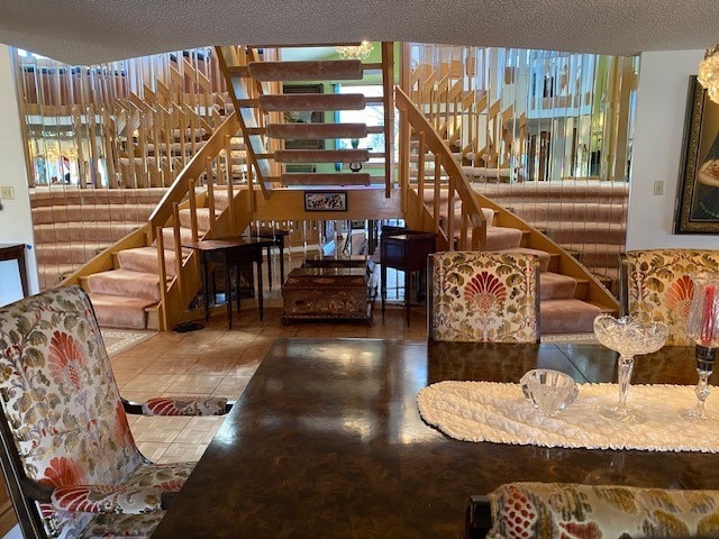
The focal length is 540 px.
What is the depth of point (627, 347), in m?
1.332
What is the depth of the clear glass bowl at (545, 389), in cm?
129.1
